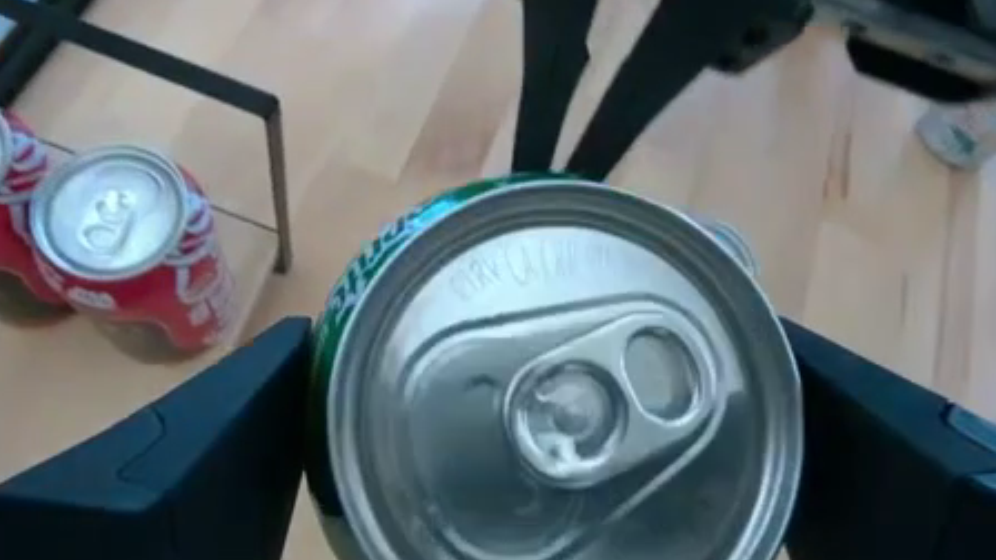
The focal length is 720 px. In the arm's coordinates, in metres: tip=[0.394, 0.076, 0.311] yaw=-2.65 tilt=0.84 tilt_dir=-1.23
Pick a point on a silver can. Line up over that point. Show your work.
Silver can: at (568, 392)
Where the gripper would land: (504, 346)
Gap right in the image ≈ 0.001 m
Gap up in the image ≈ -0.013 m
Image right, in the arm's axes = (cos(yaw), sin(yaw)) = (cos(-2.65), sin(-2.65)) = (-0.882, -0.472)
Image up, in the arm's axes = (-sin(yaw), cos(yaw)) = (0.472, -0.882)
Move = gap right × image right + gap up × image up = 0.001 × (-0.882, -0.472) + (-0.013) × (0.472, -0.882) = (-0.007, 0.011) m
Target = tip + move = (0.394, 0.076) + (-0.007, 0.011) = (0.387, 0.087) m
Length of the move = √((-0.007)² + 0.011²) = 0.013 m
Lined up already (within 0.02 m)? 0.013 < 0.02, so yes
